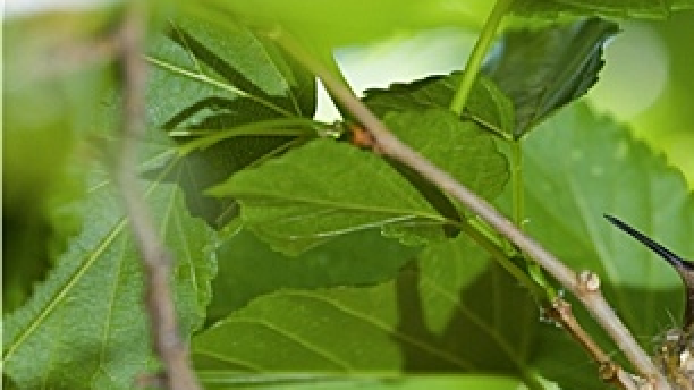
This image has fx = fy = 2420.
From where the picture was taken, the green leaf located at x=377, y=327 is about 568 millimeters away.
